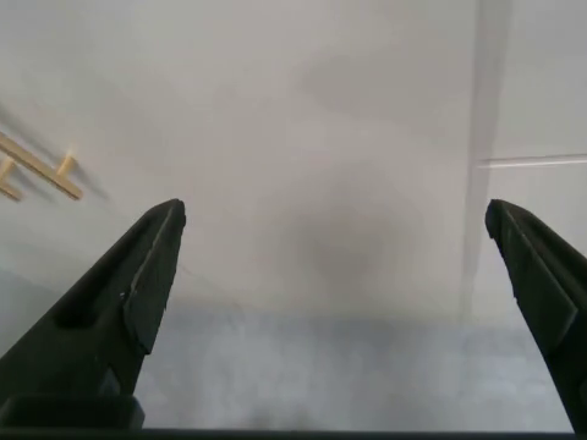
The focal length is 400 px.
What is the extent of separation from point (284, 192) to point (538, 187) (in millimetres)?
189

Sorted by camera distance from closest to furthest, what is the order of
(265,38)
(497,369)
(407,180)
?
(265,38) → (407,180) → (497,369)

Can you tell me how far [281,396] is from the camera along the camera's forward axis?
791 mm

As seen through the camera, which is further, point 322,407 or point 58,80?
point 322,407

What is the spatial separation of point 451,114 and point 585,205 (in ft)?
0.45

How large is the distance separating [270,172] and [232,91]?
8.2 centimetres

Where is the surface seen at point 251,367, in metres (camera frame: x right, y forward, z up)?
(-0.087, 0.842, -0.310)

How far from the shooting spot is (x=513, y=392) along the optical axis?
665 mm

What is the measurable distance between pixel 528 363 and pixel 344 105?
26.13 inches

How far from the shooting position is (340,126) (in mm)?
254

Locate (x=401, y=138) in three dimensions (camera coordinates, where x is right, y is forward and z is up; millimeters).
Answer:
(70, 253, 52)

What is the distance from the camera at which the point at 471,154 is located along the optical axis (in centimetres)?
25.4

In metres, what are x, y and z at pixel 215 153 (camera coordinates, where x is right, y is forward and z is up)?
(-0.058, 0.302, 0.050)

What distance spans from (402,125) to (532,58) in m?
0.08

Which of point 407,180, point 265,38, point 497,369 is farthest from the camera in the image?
point 497,369

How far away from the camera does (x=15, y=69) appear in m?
0.26

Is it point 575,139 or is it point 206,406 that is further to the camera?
point 206,406

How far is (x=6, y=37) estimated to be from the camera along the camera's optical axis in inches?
9.40

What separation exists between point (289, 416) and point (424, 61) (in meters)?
0.73

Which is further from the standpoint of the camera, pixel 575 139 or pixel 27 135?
pixel 27 135

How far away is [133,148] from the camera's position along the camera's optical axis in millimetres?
315

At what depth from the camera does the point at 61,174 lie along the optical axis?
1.205ft

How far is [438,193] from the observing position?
0.30 metres
